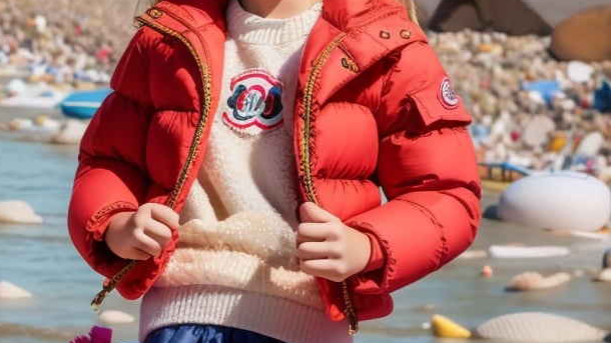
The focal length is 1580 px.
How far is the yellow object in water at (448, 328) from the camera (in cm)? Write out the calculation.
Edge pixels: (430, 319), (470, 337)
True size ≈ 20.9 cm
Size in pixels = sqrt((470 - 430)^2 + (337 - 319)^2) = 44 px
Depth = focal length * true size / size in pixels = 1580 * 20.9 / 44 = 750.5 cm
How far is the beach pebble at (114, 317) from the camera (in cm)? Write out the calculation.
Edge pixels: (98, 317), (135, 317)
True size ≈ 17.4 cm
Size in pixels = 135 - 98 = 37 px
Depth = focal length * true size / size in pixels = 1580 * 17.4 / 37 = 743.0 cm
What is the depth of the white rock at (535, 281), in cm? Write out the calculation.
Edge pixels: (509, 282), (569, 281)
True size ≈ 33.1 cm
Size in pixels = sqrt((569 - 509)^2 + (282 - 281)^2) = 60 px
Depth = focal length * true size / size in pixels = 1580 * 33.1 / 60 = 871.6 cm
